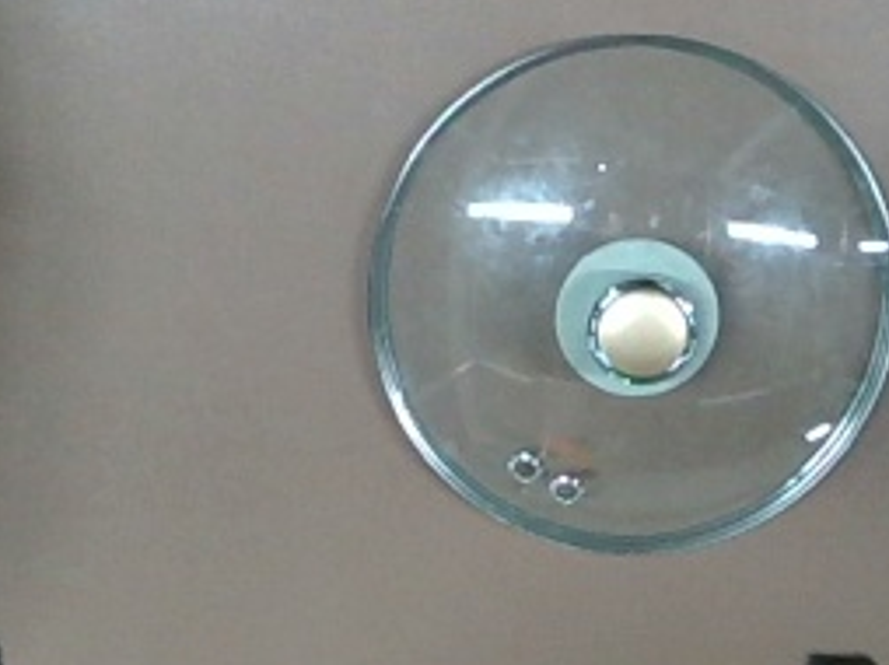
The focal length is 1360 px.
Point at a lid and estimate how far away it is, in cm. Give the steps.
Location: (638, 250)
Opposite edges: (635, 36), (635, 551)
Size in pixels = 551 - 36 = 515 px
Real size ~ 24.0 cm
Distance = focal length * real size / size in pixels = 1360 * 24.0 / 515 = 63.4 cm
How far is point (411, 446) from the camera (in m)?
0.636
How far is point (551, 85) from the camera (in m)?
0.612
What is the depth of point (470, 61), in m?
0.612
